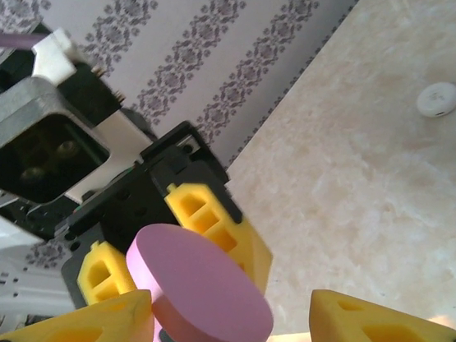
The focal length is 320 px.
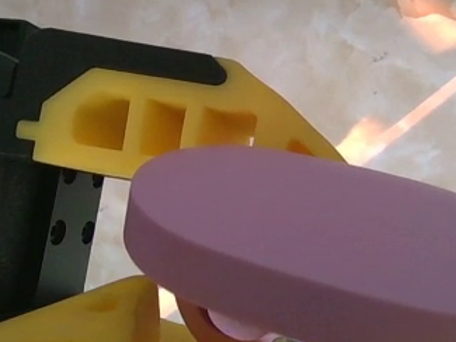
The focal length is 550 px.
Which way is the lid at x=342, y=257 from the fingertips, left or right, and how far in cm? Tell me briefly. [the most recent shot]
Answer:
Looks like 1.2cm to the right.
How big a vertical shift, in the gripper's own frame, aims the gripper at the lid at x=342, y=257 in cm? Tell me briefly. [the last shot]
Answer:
Around 2.7cm up, I think.
